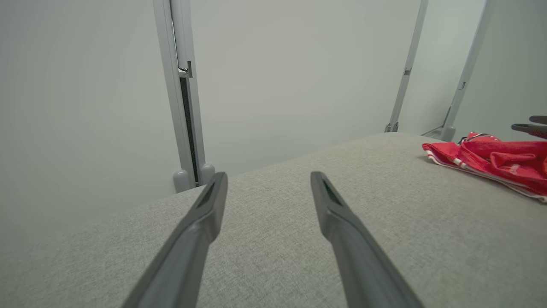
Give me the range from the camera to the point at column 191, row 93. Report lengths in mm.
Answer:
Maybe 503 mm.
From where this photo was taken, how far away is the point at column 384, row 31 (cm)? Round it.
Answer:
83 cm, roughly.
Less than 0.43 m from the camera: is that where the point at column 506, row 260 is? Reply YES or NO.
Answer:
YES
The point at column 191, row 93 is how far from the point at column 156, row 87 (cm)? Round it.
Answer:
Close to 8 cm.
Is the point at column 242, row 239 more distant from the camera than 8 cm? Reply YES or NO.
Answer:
YES
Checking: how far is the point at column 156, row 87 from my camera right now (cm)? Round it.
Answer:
I'd say 45 cm.
